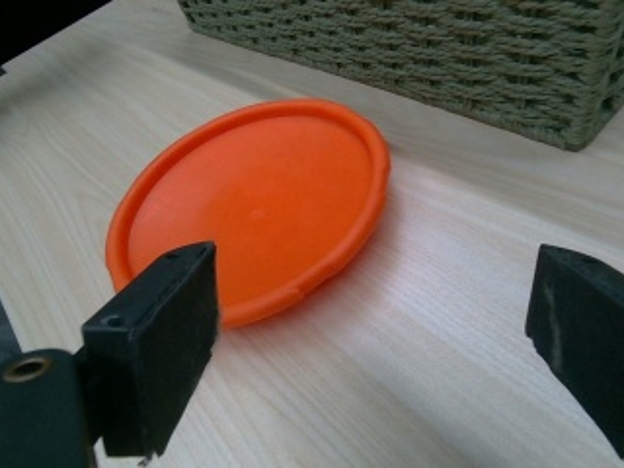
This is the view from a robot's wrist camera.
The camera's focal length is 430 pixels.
<question>Along the viewing direction, how far away is the surface at [258, 225]?</question>
<answer>221 mm.</answer>
<question>what depth is the surface at [32, 301] at</question>
<answer>244 mm.</answer>
<question>Estimate the distance from the camera to the surface at [437, 307].</question>
<answer>168 mm.</answer>
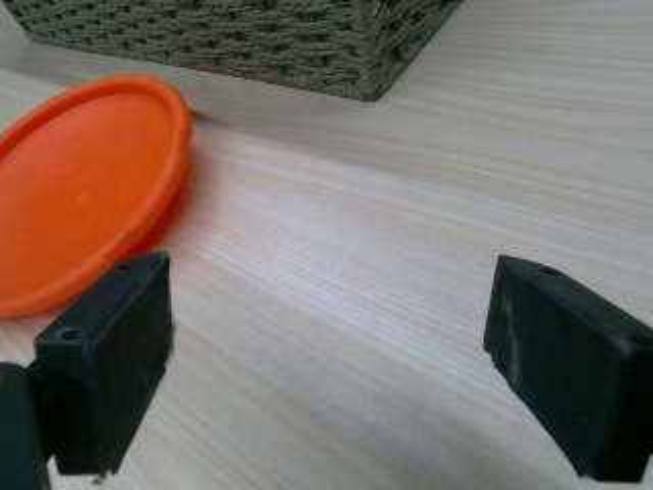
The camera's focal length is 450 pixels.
<question>Along the viewing direction, how far away is the surface at [331, 403]?</question>
<answer>139 mm.</answer>
<question>what depth is the surface at [237, 313] at</question>
<answer>166 mm.</answer>
<question>Estimate the distance from the camera to the surface at [413, 246].</question>
<answer>169 mm.</answer>
